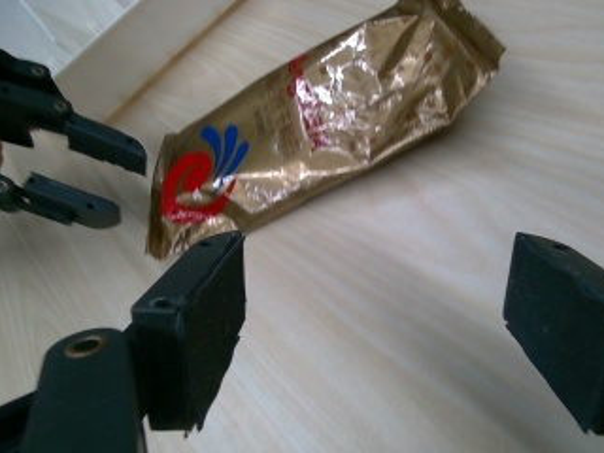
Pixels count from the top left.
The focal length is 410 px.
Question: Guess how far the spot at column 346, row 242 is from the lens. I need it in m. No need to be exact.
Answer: 0.19 m

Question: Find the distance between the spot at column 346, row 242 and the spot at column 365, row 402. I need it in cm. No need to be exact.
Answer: 7 cm

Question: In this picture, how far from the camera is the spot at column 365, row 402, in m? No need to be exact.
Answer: 0.15 m

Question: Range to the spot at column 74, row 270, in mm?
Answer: 267 mm

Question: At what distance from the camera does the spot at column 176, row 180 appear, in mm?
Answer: 231 mm

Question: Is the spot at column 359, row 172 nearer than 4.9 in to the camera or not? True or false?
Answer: false

